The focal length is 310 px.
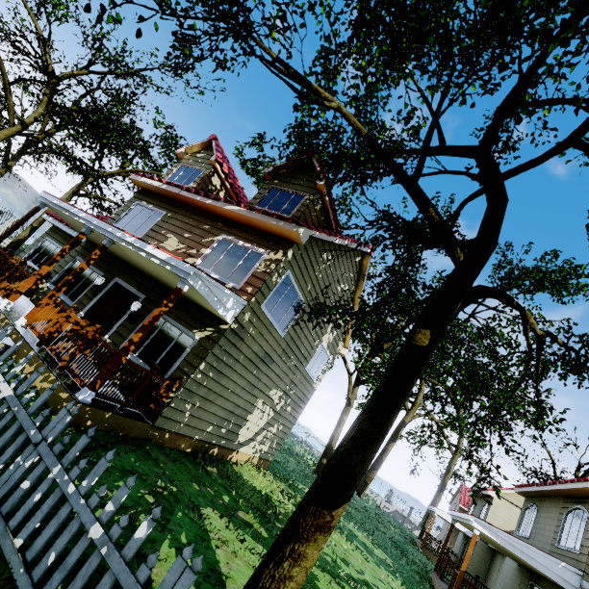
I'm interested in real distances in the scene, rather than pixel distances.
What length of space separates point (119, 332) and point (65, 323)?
1.95 m

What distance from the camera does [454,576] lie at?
11.5 m

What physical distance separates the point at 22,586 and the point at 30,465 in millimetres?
959

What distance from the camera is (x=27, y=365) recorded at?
6.09 m

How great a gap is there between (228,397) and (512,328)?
873 inches

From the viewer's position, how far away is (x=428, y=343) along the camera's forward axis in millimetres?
3958

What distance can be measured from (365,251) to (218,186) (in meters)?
6.58

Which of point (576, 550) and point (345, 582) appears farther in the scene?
point (576, 550)

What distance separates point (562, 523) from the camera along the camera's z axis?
1207 centimetres

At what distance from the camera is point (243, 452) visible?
10.8 metres

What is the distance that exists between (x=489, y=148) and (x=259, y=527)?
910 centimetres

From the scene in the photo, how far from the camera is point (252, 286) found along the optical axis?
8245mm

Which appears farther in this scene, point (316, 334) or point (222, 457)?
point (316, 334)

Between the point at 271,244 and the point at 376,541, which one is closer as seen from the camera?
the point at 271,244

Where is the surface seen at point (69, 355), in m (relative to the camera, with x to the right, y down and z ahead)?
(-4.46, 1.21, 6.16)

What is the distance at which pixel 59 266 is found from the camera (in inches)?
446

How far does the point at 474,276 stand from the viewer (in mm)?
4497

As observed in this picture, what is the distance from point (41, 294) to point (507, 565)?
24.1 m

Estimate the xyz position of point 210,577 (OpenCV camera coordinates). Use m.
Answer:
(-1.09, 3.67, 3.95)

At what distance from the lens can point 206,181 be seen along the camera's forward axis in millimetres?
12055

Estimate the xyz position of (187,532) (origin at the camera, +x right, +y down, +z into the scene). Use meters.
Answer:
(-1.60, 3.55, 4.56)

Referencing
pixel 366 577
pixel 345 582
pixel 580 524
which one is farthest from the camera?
pixel 580 524

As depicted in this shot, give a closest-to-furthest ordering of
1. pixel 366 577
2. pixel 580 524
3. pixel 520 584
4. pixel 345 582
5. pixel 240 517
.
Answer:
pixel 240 517
pixel 345 582
pixel 366 577
pixel 580 524
pixel 520 584
